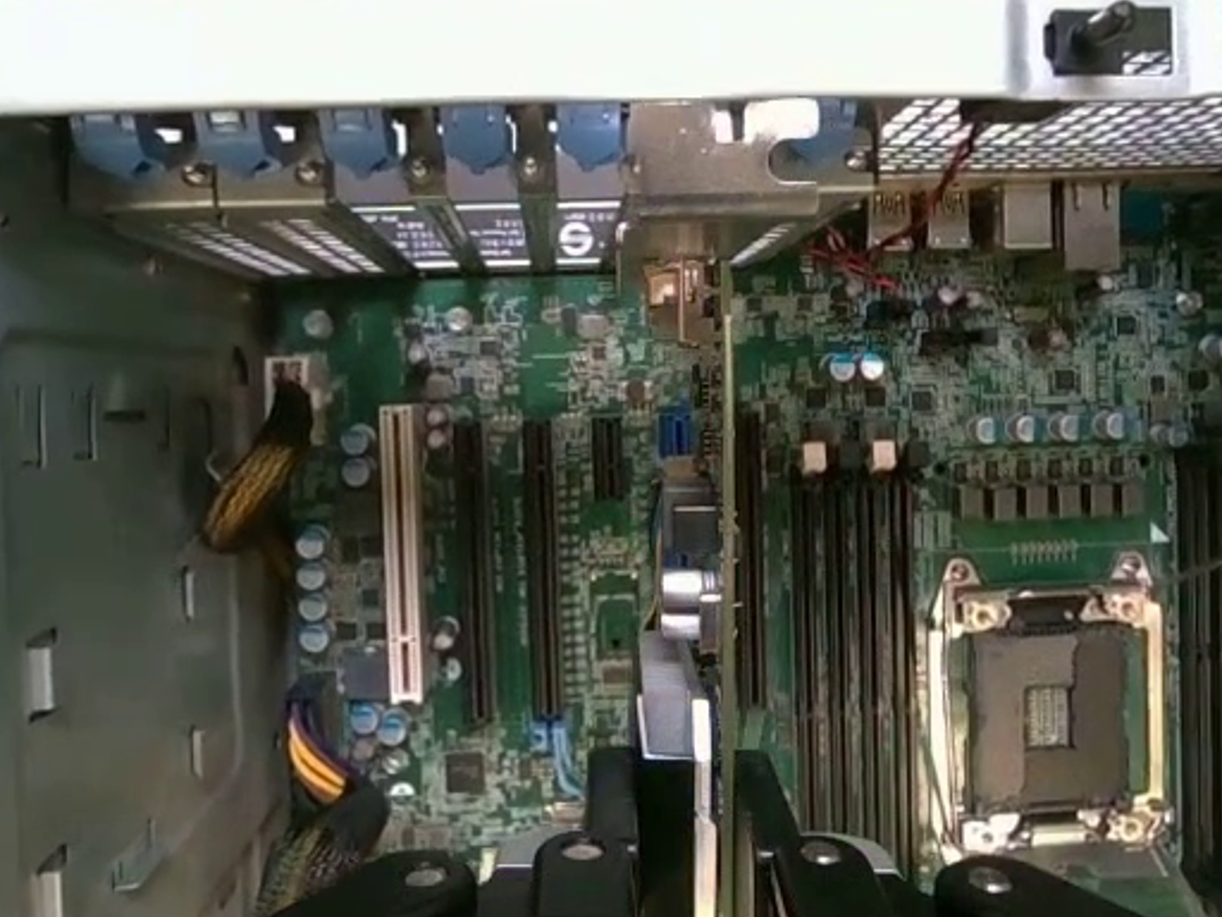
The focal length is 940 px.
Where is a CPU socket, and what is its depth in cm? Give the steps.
Location: (1044, 677)
Opposite edges: (1042, 588), (1049, 846)
Apparent size = √((1049 - 1042)² + (846 - 588)²) = 258 px
Actual size ≈ 8.1 cm
Depth = focal length × actual size / apparent size = 940 × 8.1 / 258 = 29.5 cm
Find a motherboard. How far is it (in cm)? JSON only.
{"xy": [1006, 452], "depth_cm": 29.1}
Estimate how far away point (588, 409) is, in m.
0.286
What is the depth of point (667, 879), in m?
0.117
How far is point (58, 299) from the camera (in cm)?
16.8
